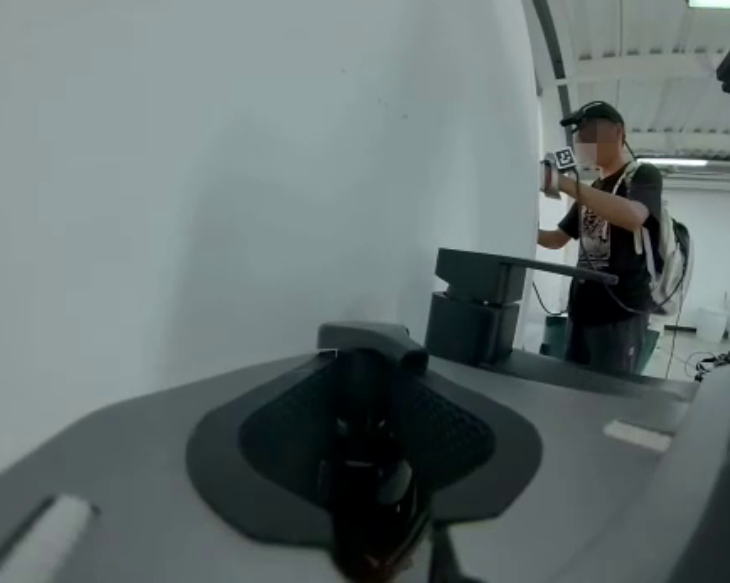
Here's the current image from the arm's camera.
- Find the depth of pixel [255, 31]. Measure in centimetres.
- 7.2 centimetres
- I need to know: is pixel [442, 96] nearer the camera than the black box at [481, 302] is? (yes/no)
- no
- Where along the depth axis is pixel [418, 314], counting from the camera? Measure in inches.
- 8.6 inches
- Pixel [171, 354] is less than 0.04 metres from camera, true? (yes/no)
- no
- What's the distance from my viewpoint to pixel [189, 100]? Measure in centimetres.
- 6.7 centimetres
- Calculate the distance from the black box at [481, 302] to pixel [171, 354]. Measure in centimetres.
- 14.5 centimetres
